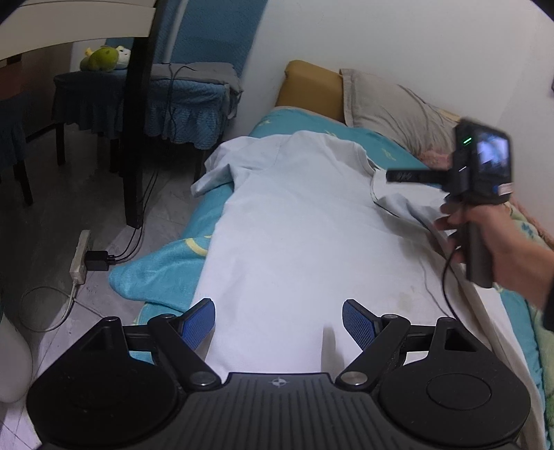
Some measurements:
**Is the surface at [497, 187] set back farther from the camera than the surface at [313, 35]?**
No

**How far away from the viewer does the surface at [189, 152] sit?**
113 cm

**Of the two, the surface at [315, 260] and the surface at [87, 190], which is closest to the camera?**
The surface at [315, 260]

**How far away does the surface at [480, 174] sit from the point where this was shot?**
19 cm

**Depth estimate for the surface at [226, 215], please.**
25 cm

